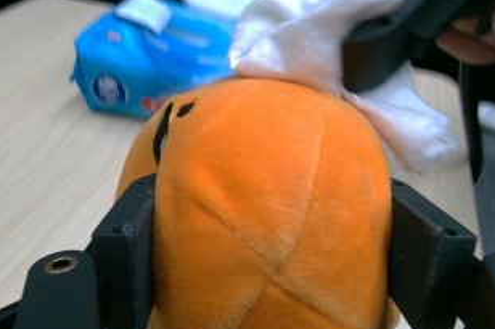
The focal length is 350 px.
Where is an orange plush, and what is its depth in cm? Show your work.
Location: (261, 153)
Opposite edges: (155, 221), (389, 221)
Size in the image = 389 - 155 = 234 px
True size ≈ 5.6 cm
Depth = focal length * true size / size in the image = 350 * 5.6 / 234 = 8.4 cm
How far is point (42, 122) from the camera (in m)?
0.320
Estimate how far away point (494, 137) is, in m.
1.409
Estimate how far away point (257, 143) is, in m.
0.079
